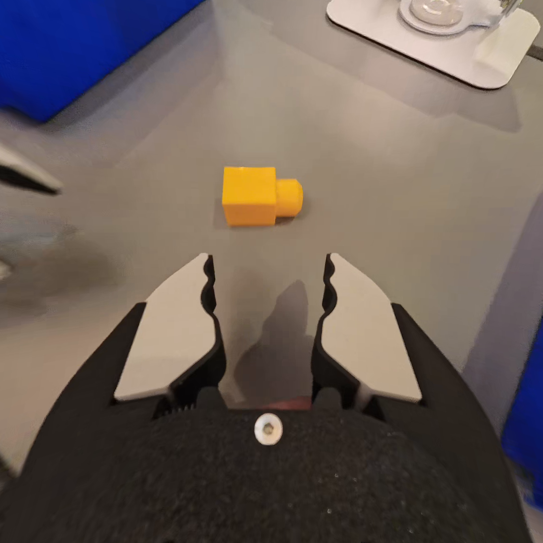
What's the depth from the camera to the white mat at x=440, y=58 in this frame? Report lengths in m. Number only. 0.254
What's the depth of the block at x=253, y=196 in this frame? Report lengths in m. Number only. 0.160
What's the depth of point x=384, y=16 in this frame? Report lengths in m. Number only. 0.277
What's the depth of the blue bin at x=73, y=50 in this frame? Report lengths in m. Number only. 0.203
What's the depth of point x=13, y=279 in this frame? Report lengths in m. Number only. 0.169
